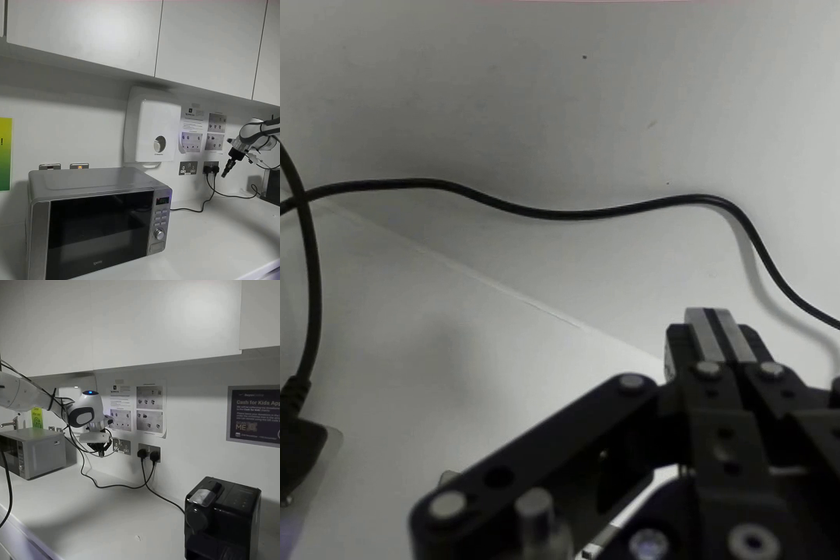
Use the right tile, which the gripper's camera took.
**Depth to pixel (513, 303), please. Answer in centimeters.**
43.7 cm.

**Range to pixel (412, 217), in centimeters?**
40.3 cm.

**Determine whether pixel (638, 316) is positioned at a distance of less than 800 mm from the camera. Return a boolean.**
True

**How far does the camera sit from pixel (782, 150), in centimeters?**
34.3 cm.

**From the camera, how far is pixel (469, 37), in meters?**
0.317 m.

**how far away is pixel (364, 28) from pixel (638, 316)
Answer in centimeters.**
28.5 cm.

